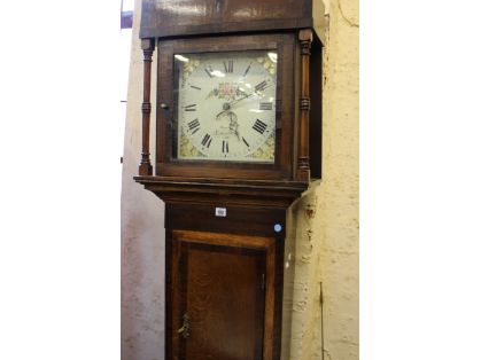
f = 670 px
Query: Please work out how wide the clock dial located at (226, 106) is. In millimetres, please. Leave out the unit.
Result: 318
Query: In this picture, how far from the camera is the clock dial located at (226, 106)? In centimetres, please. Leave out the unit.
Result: 194.2
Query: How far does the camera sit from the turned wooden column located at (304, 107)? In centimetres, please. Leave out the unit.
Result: 185.3
